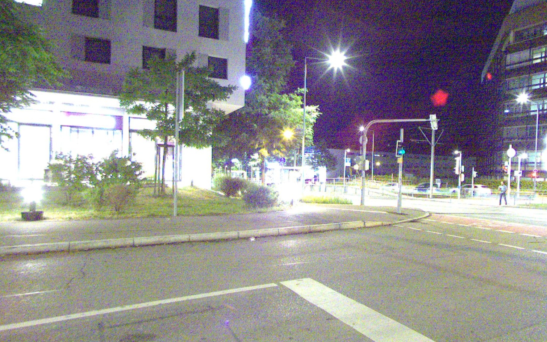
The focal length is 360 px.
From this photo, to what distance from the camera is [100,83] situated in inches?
759

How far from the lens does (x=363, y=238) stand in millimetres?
7950

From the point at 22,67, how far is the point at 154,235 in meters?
5.27

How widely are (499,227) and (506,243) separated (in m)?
3.09

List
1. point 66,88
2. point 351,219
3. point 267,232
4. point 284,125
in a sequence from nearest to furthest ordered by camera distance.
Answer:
point 267,232
point 351,219
point 66,88
point 284,125

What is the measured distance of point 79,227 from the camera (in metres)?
7.44

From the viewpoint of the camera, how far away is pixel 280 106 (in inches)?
1129

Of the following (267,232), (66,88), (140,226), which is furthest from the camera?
(66,88)

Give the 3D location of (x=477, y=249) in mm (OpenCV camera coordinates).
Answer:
(4148, 1538, 7094)

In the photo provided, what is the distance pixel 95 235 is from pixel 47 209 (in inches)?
142

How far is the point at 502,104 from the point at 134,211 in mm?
65184

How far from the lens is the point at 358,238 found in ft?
26.5

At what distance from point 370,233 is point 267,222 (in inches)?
103

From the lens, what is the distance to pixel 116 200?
9429 mm

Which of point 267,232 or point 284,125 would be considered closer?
point 267,232

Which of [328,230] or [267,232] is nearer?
[267,232]

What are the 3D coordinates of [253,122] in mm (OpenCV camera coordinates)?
(-1700, -3921, 30178)

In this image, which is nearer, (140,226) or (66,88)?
(140,226)

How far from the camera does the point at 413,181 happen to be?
70088 mm

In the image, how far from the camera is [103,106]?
1934 centimetres

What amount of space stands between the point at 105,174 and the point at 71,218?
3594 mm

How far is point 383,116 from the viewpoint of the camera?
74.6 ft

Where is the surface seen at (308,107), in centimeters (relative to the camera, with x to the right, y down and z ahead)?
(318, -549, 3229)
